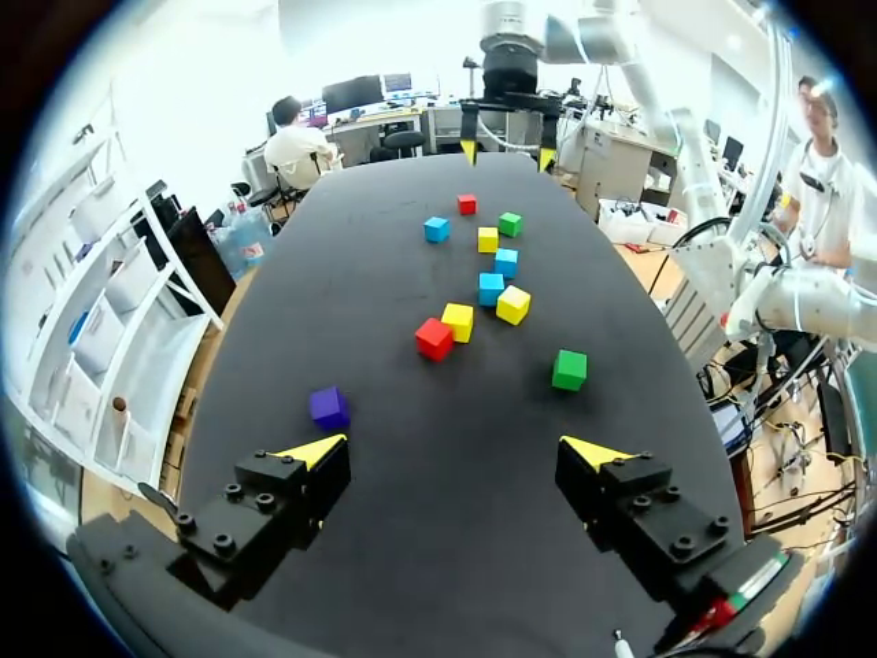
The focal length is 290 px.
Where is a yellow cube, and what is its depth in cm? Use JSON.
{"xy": [458, 315], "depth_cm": 32.2}
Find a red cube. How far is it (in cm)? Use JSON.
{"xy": [433, 336], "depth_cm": 30.5}
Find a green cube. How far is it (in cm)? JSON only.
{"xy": [570, 363], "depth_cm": 27.6}
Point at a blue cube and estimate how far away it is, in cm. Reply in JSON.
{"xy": [491, 284], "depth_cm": 35.3}
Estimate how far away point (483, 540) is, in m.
0.200
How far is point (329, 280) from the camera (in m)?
0.422
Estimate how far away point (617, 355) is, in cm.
31.3
